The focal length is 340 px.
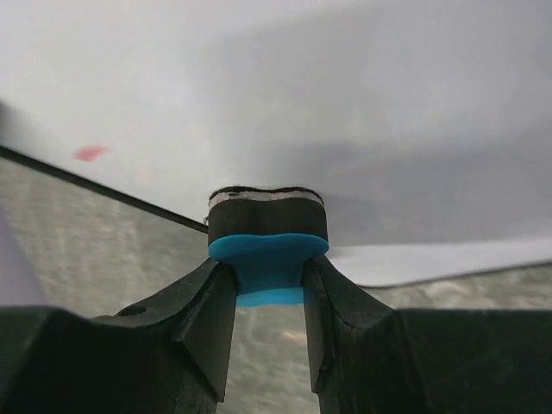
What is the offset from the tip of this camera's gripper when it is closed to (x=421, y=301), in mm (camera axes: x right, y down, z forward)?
(102, 49, 86)

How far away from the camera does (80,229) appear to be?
0.384 m

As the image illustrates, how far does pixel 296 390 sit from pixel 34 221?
0.376 metres

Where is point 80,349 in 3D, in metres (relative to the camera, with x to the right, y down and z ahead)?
(-0.024, 0.017, 0.040)

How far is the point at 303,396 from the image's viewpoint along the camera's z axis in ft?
1.118

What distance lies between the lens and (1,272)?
1.568 feet

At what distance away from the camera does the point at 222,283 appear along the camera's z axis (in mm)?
110

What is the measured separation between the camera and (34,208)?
1.336ft

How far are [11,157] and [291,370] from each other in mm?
387

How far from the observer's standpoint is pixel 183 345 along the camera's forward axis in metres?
0.068

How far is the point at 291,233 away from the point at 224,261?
0.026m

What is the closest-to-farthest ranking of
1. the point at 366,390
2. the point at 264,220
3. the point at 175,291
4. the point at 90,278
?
the point at 366,390 → the point at 175,291 → the point at 264,220 → the point at 90,278

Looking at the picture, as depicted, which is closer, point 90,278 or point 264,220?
point 264,220

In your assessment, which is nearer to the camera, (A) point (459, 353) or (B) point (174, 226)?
(A) point (459, 353)

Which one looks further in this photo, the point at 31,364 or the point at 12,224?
the point at 12,224

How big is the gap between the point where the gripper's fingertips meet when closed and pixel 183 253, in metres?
0.198

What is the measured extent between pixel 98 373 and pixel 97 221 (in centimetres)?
36.3

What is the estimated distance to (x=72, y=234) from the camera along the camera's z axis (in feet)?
1.301

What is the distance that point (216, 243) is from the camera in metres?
0.125

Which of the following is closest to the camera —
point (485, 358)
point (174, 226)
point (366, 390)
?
point (485, 358)

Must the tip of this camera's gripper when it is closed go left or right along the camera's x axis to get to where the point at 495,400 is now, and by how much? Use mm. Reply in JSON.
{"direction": "right", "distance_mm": 24}

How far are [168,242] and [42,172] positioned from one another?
0.571 ft

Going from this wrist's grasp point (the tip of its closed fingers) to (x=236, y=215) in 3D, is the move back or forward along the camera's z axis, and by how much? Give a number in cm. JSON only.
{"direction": "back", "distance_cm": 2.5}

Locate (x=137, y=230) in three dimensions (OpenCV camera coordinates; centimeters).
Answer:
(-14.6, 2.6, 33.9)

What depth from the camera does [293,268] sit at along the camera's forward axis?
0.446ft

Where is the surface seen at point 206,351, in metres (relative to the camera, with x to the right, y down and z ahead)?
(-0.020, 0.038, 0.088)

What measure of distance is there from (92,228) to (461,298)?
1.190 ft
